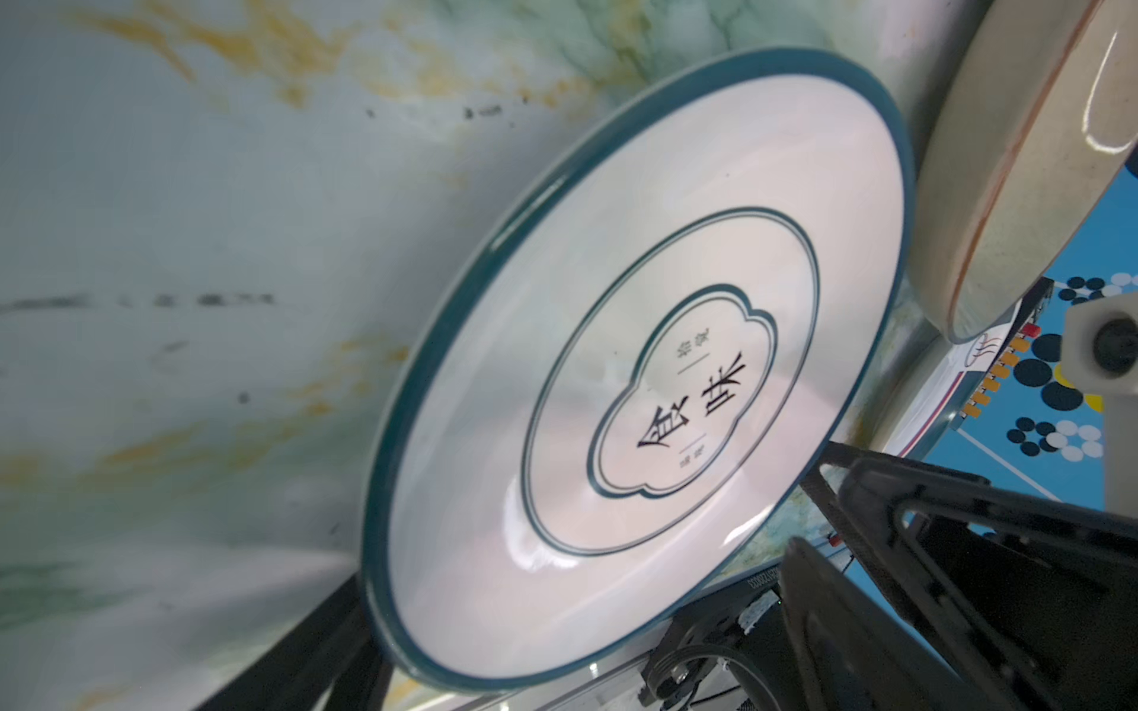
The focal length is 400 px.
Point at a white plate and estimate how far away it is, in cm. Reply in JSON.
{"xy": [630, 378], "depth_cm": 10.9}
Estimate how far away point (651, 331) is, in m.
0.105
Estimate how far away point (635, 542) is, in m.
0.148
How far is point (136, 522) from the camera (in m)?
0.064
